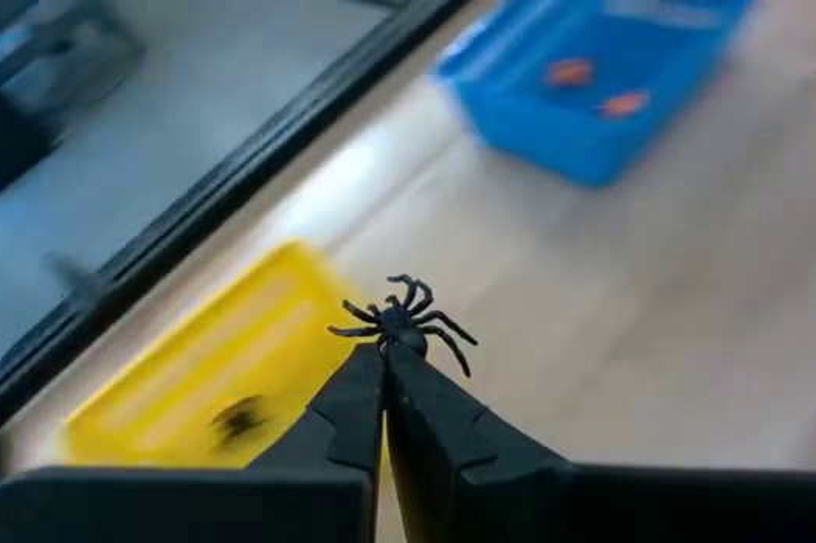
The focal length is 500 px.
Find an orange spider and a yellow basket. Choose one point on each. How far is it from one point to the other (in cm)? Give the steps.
Orange spider: at (570, 72), depth ≈ 31.9 cm
Yellow basket: at (210, 396), depth ≈ 27.6 cm
Offset across the image ≈ 29.4 cm
Depth offset = 31.9 - 27.6 = 4.3 cm
Straight-line distance = sqrt(offset across the image^2 + depth offset^2) = sqrt(29.4^2 + 4.3^2) = 29.7 cm
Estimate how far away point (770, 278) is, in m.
0.219
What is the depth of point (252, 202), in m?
0.371
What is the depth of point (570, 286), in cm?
25.0
